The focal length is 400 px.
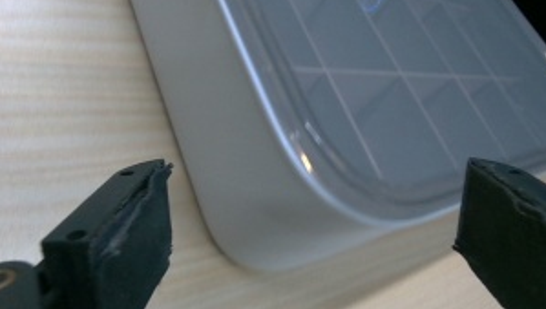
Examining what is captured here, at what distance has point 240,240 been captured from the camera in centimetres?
15.8

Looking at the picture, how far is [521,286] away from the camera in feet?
0.246

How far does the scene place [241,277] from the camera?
0.175m

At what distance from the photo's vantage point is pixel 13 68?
16.8cm

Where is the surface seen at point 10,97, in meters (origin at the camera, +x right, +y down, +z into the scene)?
(-0.106, -0.023, 0.161)

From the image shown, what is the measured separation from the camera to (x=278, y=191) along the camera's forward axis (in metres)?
0.127

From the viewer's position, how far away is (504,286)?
80 millimetres

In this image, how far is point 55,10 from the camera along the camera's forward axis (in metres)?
0.192

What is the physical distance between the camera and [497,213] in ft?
0.267

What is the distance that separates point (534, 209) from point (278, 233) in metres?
0.085

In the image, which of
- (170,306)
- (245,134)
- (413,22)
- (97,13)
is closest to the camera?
(245,134)

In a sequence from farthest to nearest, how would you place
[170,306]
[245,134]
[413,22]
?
[413,22] > [170,306] > [245,134]

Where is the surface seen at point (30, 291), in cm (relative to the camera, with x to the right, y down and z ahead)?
(-3.6, 2.0, 6.0)

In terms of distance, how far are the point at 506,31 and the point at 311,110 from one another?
27.7 cm

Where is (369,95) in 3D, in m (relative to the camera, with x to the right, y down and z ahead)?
(0.049, -0.029, 0.198)

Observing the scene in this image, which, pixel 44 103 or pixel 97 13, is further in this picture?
pixel 97 13

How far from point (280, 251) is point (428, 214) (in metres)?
0.056

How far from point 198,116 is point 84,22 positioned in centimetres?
8.6

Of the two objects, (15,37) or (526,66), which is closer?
(15,37)

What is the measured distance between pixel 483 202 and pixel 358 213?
3.8cm

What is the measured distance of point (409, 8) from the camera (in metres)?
0.271

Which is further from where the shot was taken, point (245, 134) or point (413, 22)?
point (413, 22)

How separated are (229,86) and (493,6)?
0.300 metres
